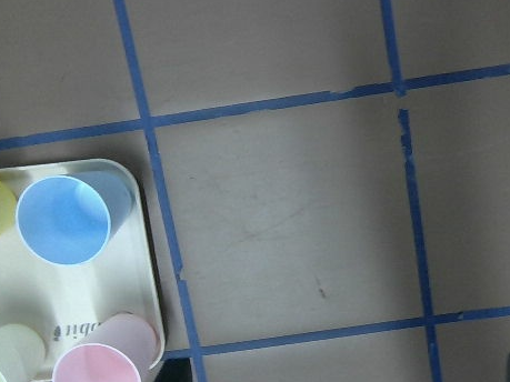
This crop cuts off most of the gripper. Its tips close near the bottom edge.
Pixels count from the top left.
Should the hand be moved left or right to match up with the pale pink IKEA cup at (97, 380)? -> Confirmed: left.
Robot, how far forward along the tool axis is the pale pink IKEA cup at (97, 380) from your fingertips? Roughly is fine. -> Estimated 32cm.
